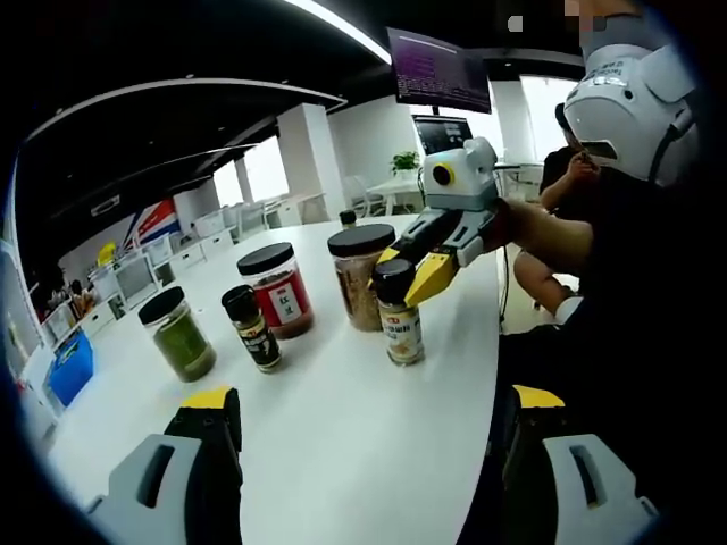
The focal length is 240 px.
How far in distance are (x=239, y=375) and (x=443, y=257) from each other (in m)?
0.291

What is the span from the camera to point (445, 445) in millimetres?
152

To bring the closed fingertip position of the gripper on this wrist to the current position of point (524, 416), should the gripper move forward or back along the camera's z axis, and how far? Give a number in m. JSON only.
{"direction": "back", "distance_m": 0.055}

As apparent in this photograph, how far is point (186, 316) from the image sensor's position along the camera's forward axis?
0.254 meters

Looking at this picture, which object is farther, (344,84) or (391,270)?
(344,84)

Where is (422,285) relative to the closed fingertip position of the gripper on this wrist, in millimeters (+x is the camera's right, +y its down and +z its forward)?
(44, -43, 75)

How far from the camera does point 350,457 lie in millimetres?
158

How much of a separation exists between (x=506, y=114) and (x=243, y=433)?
16.849ft

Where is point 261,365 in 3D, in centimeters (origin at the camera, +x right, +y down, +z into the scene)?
(-13.4, 10.7, 25.5)

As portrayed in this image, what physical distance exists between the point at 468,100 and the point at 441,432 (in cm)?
122.1

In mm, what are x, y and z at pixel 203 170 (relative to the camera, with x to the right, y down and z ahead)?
(-4914, -3082, 5230)

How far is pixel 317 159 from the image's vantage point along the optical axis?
392.0 cm

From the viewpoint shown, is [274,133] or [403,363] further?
[274,133]

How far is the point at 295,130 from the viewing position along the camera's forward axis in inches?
146.59

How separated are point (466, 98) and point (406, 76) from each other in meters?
0.343

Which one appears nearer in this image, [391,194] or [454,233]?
[454,233]

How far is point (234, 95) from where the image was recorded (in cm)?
237.3

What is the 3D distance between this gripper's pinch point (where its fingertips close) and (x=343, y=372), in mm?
144

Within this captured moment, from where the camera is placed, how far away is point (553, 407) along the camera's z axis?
0.069m

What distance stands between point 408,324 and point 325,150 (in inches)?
183.03

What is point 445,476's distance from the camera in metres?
0.127

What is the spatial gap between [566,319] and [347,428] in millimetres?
432

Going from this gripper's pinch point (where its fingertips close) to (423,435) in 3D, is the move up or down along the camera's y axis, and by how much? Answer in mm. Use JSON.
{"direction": "down", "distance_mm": 83}

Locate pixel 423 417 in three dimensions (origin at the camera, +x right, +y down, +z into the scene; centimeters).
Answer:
(4.5, 12.5, 18.4)

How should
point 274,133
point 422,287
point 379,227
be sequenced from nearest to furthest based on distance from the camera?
point 422,287 < point 379,227 < point 274,133

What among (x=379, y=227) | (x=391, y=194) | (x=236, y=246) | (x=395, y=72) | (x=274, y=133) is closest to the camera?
(x=379, y=227)

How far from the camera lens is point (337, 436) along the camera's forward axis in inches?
7.04
